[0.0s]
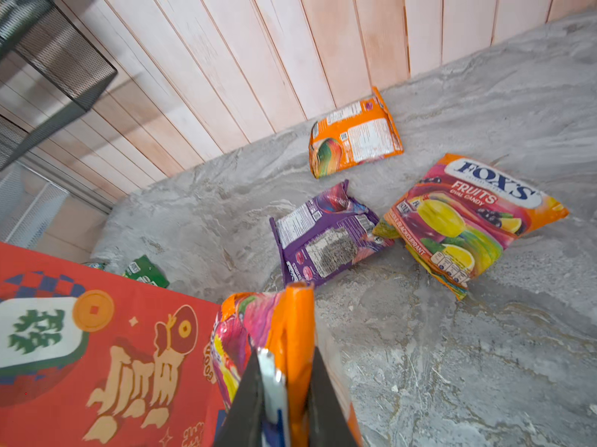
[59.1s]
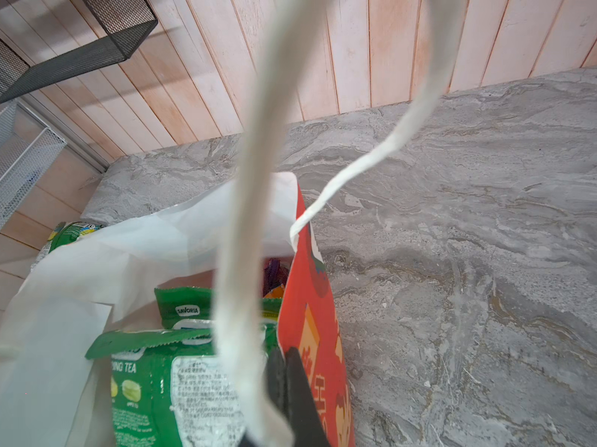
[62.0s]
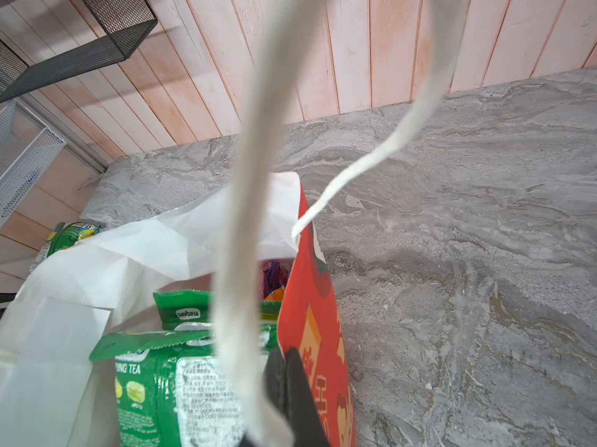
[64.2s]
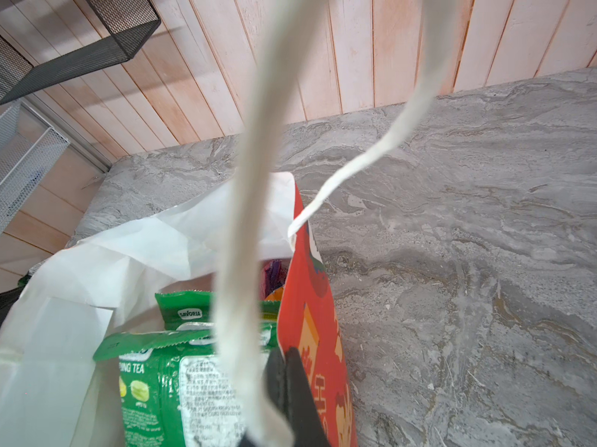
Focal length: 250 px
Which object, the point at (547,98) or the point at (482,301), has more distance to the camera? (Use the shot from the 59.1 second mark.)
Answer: point at (547,98)
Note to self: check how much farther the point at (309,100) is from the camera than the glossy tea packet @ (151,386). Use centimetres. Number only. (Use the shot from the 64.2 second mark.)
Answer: 37.5
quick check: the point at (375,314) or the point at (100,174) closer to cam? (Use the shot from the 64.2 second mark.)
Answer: point at (375,314)
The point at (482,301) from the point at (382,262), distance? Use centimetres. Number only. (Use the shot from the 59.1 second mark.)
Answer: 11.7
